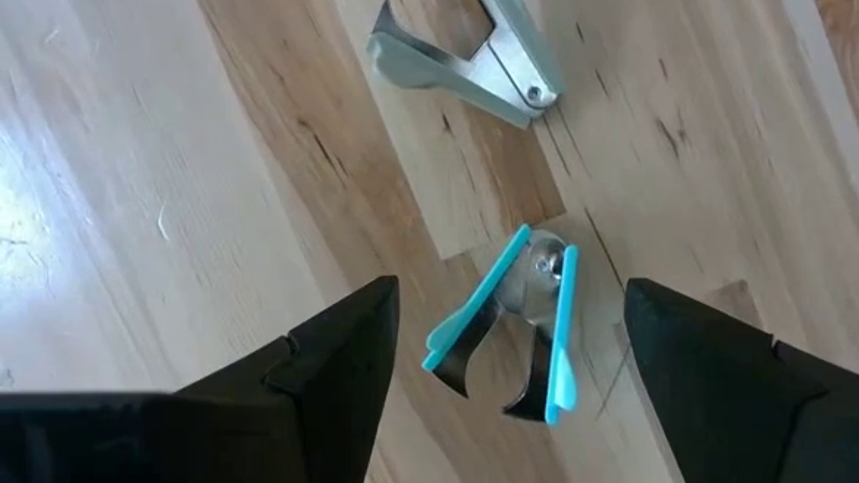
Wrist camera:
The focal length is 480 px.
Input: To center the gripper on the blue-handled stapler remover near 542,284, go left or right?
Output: It's right for the blue-handled stapler remover near 542,284.
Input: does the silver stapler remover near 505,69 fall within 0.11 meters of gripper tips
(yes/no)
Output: yes
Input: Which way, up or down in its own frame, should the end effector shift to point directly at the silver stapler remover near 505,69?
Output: It's up in the gripper's frame.
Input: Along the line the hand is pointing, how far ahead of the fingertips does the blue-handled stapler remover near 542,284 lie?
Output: Looks like 3.1 centimeters.
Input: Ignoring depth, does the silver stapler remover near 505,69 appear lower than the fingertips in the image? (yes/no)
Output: No.
